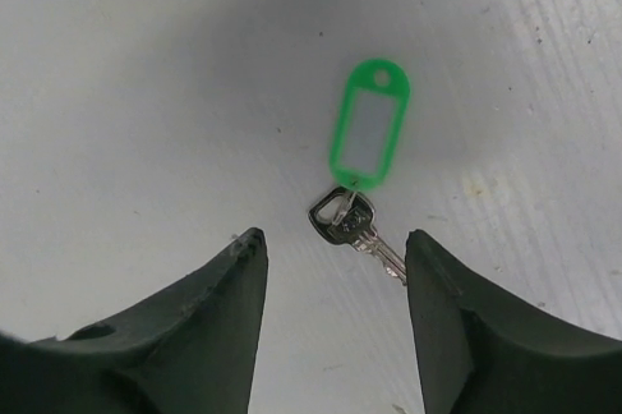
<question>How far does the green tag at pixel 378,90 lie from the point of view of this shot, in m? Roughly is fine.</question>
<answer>Somewhere near 0.17 m.</answer>
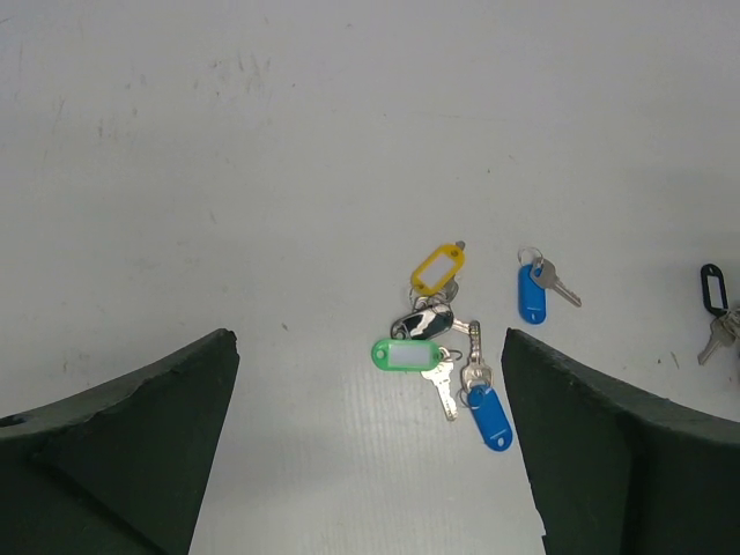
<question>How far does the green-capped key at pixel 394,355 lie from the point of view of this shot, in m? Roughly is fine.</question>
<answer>Somewhere near 0.31 m.</answer>
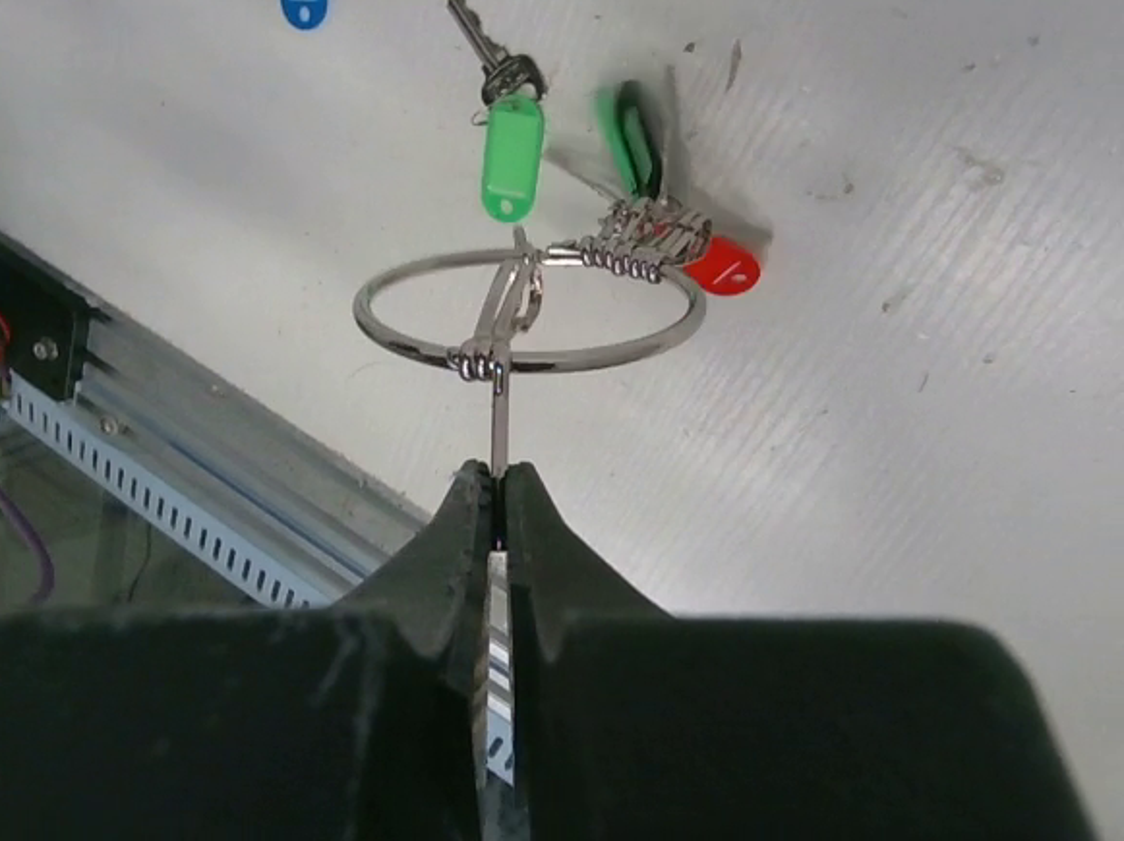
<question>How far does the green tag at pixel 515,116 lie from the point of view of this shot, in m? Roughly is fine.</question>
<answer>Somewhere near 0.28 m.</answer>
